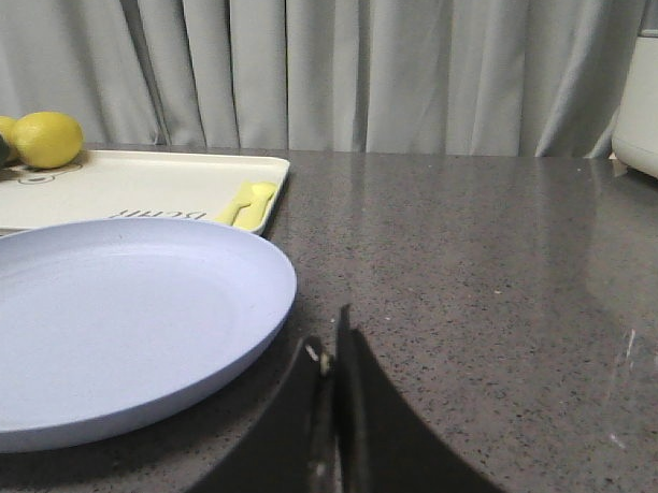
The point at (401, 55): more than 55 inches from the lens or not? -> No
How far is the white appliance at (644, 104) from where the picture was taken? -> Estimated at 23.2 inches.
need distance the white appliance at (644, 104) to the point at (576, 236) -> Just about 9.3 inches.
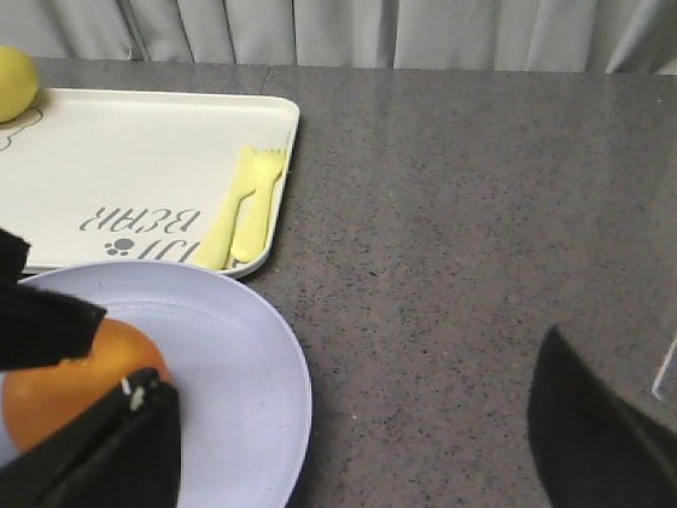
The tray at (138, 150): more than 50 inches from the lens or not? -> No
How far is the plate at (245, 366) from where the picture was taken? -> Estimated at 13.1 inches.
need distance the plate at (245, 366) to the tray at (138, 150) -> Just about 10.8 inches.
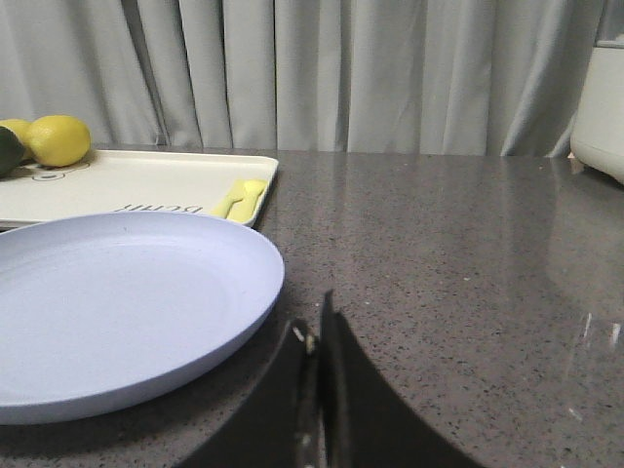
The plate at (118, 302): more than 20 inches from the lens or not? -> No
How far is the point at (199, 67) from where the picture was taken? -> Estimated at 28.5 inches.
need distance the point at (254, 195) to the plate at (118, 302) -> Just about 8.9 inches.
